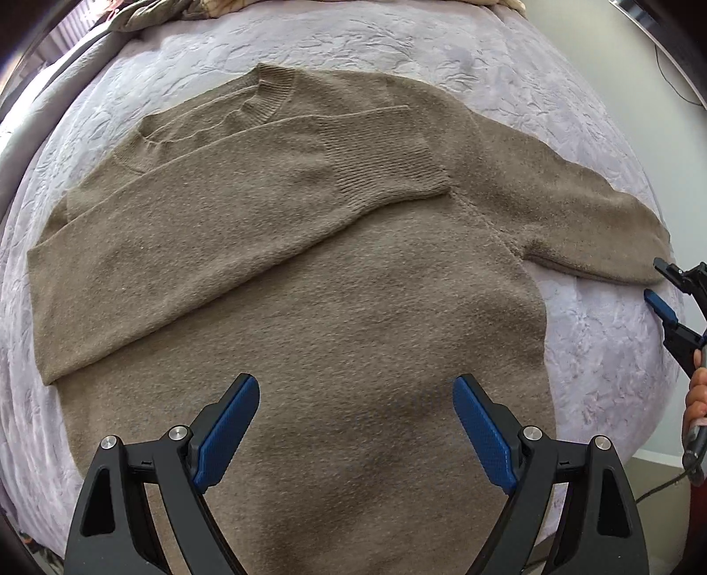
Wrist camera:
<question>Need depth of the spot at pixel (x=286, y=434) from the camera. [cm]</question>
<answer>Maybe 11.8 cm.</answer>
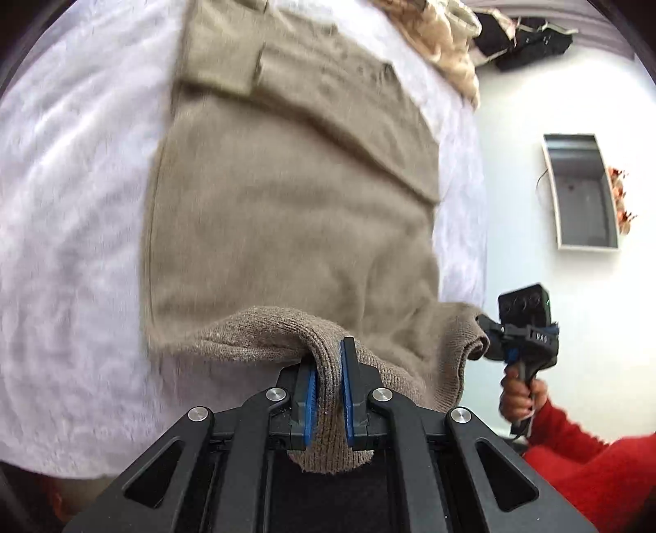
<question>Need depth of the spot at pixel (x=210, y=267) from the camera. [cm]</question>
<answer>Maybe 15.1 cm.</answer>
